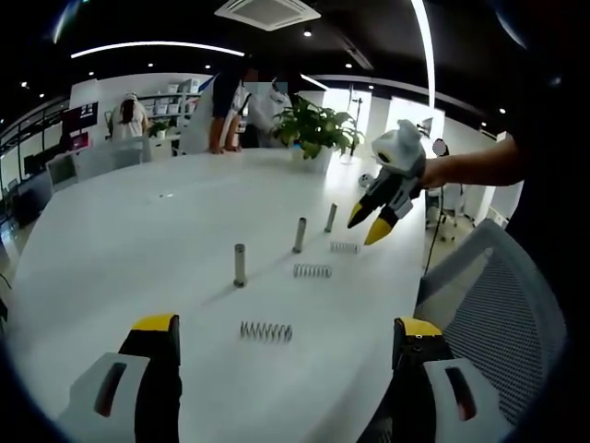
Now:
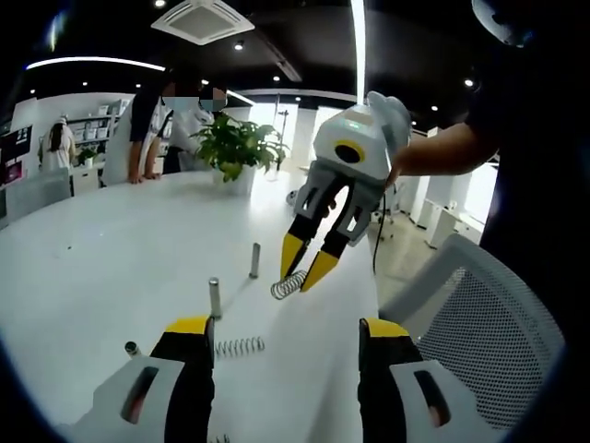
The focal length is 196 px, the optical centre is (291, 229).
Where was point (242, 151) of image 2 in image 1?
[322, 134]
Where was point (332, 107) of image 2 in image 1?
[405, 98]
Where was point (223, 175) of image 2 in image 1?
[303, 153]
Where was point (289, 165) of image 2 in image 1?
[362, 151]
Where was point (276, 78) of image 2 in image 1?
[348, 65]
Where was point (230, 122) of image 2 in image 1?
[310, 107]
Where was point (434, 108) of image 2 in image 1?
[502, 110]
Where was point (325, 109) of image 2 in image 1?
[399, 100]
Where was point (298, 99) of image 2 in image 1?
[371, 87]
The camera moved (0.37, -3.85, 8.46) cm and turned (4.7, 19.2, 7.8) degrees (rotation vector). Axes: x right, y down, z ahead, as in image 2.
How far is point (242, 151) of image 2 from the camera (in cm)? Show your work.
In image 1: (322, 134)
Lens distortion: too large to triangulate
Depth by eye ≈ 66.7 cm
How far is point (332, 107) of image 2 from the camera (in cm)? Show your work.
In image 1: (405, 98)
Lens distortion: too large to triangulate
Depth by eye ≈ 428.5 cm
